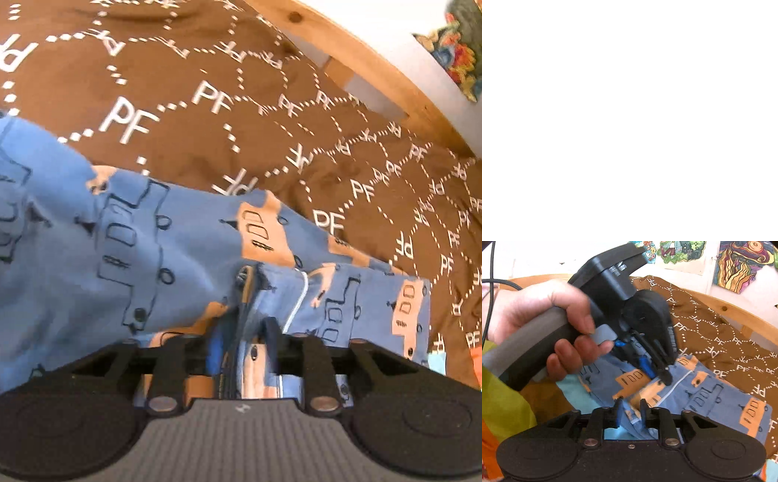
Operator: What depth would a depth sensor at the camera report for the pants near <713, 395>? Use a full sentence.
Robot: The distance between the lens and the pants near <713, 395> is 20.1 centimetres.
Operator: What depth would a depth sensor at the camera report for the spot at pixel <596, 287>? Use a full sentence.
Robot: The distance between the lens and the spot at pixel <596, 287> is 11.0 centimetres.
Operator: What depth would a depth sensor at the camera report for the bedspread near <722, 333>? Use a full sentence.
Robot: The distance between the lens and the bedspread near <722, 333> is 36.7 centimetres.
Operator: What depth would a depth sensor at the camera report for the spot at pixel <633, 274>? Use a full sentence.
Robot: The distance between the lens and the spot at pixel <633, 274> is 69.1 centimetres.
